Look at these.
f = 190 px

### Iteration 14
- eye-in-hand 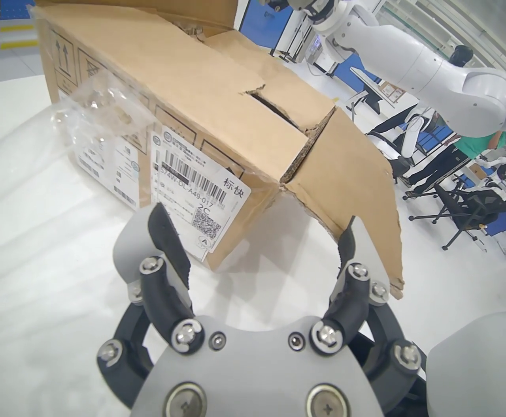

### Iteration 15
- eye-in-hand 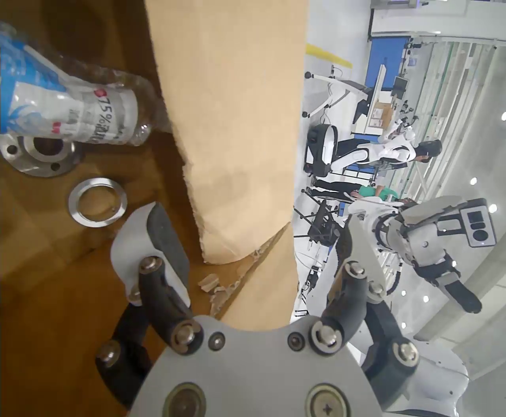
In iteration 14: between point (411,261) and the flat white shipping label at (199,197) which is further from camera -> Ranking point (411,261) and the flat white shipping label at (199,197) by depth, the farther comes out as point (411,261).
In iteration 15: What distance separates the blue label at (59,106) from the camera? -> The estimated depth of the blue label at (59,106) from the camera is 10.1 centimetres.
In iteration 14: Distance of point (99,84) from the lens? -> The camera is separated from point (99,84) by 11.9 centimetres.
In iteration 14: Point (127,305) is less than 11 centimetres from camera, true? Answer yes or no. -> no
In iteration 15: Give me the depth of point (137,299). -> The distance from the camera to point (137,299) comes out to 7.3 centimetres.
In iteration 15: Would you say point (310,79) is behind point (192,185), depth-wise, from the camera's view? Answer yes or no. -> yes
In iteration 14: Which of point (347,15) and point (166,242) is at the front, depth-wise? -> Of point (347,15) and point (166,242), the one in front from the camera's view is point (166,242).
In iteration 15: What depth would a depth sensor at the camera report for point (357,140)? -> From where the picture was taken, point (357,140) is about 258.6 centimetres away.
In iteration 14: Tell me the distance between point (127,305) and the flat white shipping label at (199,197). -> The vector from point (127,305) to the flat white shipping label at (199,197) has a length of 13.1 centimetres.
